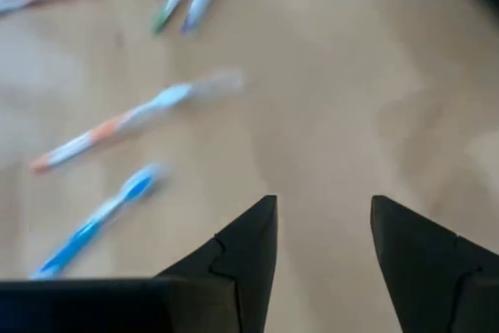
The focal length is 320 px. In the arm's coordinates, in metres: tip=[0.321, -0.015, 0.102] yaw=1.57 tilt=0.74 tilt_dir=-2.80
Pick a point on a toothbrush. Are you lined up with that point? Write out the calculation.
Toothbrush: at (203, 88)
Going straight down, the gripper lands at: (364, 235)
Gap right in the picture ~ -0.132 m
Gap up in the picture ~ 0.128 m
Picture right, in the arm's axes = (cos(yaw), sin(yaw)) = (cos(1.57), sin(1.57)) = (0.001, 1.000)
Picture up, in the arm's axes = (-sin(yaw), cos(yaw)) = (-1.000, 0.001)
Move = gap right * picture right + gap up * picture up = -0.132 * (0.001, 1.000) + 0.128 * (-1.000, 0.001) = (-0.128, -0.132) m
Goal = tip + move = (0.321, -0.015) + (-0.128, -0.132) = (0.193, -0.147) m
Length of the move = sqrt((-0.128)**2 + (-0.132)**2) = 0.184 m
Lined up (within 0.02 m)? 0.184 >= 0.02, so no
